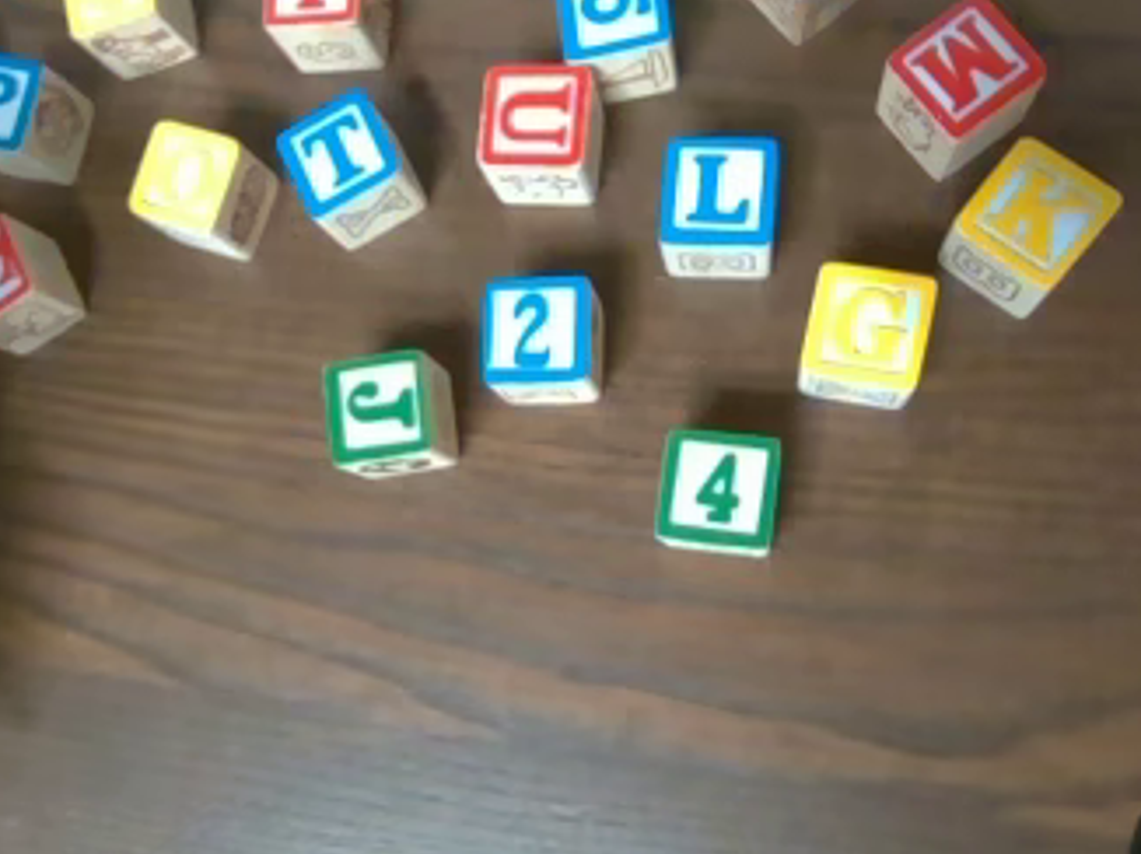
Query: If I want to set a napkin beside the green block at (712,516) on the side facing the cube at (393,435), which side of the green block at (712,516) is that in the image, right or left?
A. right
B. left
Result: B.
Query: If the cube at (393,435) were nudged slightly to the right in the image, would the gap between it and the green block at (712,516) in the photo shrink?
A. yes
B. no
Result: A.
